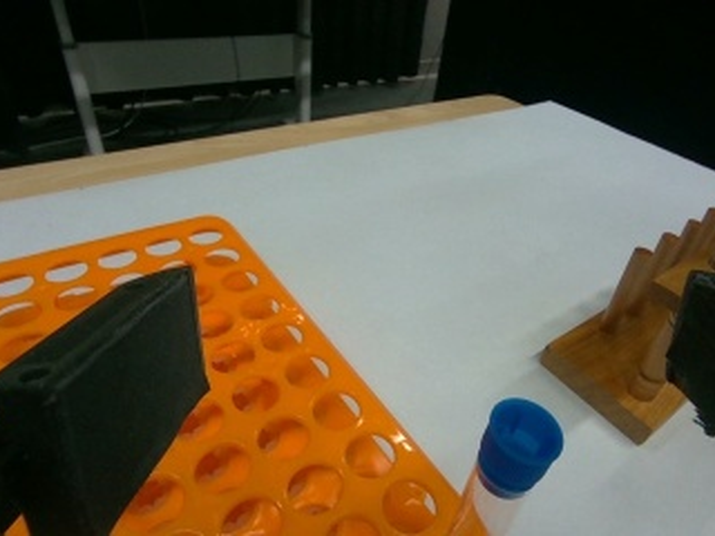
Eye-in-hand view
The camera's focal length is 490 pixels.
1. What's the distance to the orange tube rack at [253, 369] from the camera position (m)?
About 0.200 m
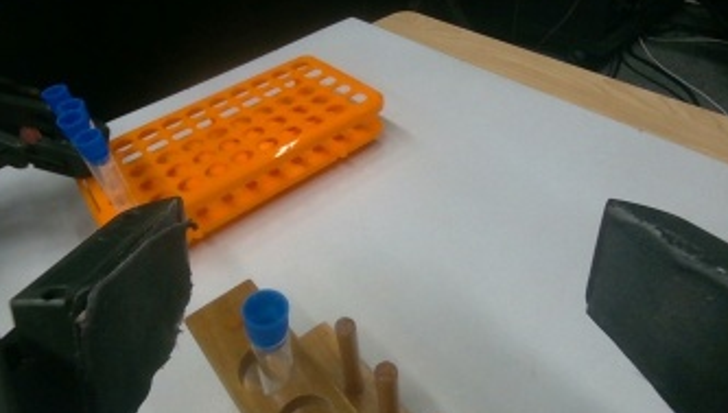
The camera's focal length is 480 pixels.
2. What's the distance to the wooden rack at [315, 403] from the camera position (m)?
About 0.182 m
